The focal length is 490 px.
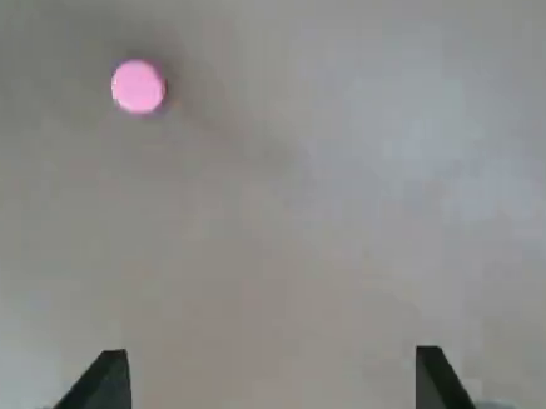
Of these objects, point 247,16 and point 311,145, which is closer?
point 247,16

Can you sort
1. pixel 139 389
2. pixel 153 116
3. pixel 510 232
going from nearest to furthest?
pixel 153 116
pixel 510 232
pixel 139 389

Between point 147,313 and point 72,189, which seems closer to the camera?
point 72,189

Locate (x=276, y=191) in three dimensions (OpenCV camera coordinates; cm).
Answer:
(0.3, -1.1, 42.0)

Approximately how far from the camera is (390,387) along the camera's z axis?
480 millimetres

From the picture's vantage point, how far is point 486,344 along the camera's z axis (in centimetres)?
46.6

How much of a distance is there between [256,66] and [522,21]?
22.1 cm

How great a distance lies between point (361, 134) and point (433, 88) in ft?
0.234

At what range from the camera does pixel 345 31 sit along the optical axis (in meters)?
0.379

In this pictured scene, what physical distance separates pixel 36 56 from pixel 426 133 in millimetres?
322

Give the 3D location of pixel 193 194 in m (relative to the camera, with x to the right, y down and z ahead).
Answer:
(-0.068, -0.009, 0.421)

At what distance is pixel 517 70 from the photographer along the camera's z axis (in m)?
0.387

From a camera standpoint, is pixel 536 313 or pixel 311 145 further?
pixel 536 313

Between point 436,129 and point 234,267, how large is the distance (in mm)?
214

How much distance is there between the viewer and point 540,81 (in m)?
0.390

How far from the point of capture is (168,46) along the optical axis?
0.384m

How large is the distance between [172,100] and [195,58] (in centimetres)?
4.0

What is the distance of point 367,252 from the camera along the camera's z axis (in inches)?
17.20

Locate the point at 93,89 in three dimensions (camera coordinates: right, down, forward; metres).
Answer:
(-0.144, -0.093, 0.395)

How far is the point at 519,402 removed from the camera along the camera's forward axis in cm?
48.6

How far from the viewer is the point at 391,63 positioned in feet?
1.267

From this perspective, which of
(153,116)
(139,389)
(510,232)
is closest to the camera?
(153,116)

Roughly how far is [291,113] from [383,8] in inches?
4.40
